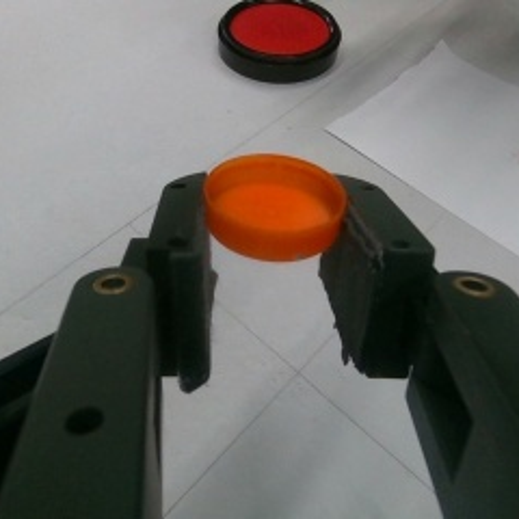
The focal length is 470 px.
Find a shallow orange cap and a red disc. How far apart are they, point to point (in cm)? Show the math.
Shallow orange cap: pixel (275, 200), depth: about 11.2 cm
Red disc: pixel (282, 29), depth: about 26.1 cm
Difference across the image: about 11.6 cm
Depth difference = 26.1 - 11.2 = 14.9 cm
Distance = sqrt(difference across the image^2 + depth difference^2) = sqrt(11.6^2 + 14.9^2) = 18.9 cm
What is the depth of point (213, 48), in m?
0.270
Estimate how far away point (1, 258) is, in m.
0.184
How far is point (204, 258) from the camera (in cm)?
8.6
